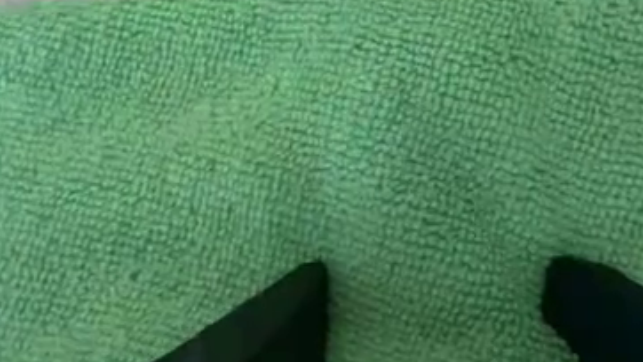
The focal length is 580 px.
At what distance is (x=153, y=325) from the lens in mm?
106

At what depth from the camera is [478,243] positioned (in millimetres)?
96

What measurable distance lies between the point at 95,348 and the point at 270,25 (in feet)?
0.219

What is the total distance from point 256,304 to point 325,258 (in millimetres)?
22

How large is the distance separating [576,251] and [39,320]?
0.096 meters

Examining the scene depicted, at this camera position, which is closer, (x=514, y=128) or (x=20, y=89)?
(x=514, y=128)

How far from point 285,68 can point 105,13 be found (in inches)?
1.46

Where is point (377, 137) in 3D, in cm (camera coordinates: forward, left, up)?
(10.1, -1.0, 0.8)

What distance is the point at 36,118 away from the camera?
0.121m

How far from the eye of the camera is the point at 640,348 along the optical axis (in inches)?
2.92

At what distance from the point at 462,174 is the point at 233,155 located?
0.042m

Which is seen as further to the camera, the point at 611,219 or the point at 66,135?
the point at 66,135

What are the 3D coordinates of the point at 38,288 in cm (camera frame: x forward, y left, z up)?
(11.2, 5.1, -2.0)

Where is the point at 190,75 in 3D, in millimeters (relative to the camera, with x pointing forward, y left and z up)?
(115, 24, 20)

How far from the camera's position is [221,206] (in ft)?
0.349

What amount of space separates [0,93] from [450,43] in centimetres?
8.9

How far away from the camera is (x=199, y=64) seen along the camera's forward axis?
11.5 cm

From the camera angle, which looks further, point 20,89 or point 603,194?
point 20,89

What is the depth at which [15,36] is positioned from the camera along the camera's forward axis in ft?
0.402

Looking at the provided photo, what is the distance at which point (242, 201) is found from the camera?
4.16 inches

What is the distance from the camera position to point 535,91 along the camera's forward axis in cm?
9.8
